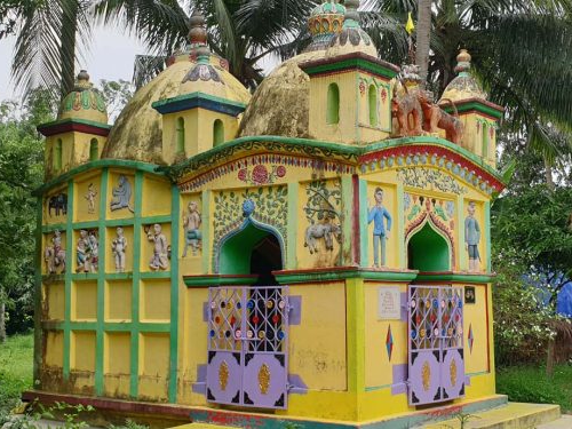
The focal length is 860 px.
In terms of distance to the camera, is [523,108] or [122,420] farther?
[523,108]

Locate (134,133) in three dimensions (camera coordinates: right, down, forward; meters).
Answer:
(-1.90, -1.02, 10.96)

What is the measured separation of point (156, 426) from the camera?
9.73 metres

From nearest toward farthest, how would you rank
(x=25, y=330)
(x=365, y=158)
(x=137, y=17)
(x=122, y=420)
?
(x=365, y=158), (x=122, y=420), (x=137, y=17), (x=25, y=330)

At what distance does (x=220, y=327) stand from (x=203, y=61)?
3.11m

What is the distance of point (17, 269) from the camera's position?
75.2 feet

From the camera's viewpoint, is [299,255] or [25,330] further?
[25,330]

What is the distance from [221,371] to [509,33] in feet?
38.6

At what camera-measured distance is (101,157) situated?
11.5 m

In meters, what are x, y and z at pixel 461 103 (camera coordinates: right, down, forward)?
(2.22, -1.41, 10.86)

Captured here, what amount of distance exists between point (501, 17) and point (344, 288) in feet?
38.6

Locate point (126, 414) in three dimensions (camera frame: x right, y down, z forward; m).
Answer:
(-1.83, 2.29, 9.99)

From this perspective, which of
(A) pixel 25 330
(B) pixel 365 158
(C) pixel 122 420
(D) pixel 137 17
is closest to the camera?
(B) pixel 365 158

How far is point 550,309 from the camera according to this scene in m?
14.8

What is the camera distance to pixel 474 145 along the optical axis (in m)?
10.8

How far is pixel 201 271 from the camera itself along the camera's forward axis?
9591 millimetres

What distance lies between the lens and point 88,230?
1082cm

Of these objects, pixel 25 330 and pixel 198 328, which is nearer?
pixel 198 328

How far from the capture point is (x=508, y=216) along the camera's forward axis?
22.2 metres

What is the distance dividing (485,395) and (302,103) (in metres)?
4.12

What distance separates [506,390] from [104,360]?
617 cm

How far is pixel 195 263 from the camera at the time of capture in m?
9.66

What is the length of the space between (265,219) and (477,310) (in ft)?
10.0
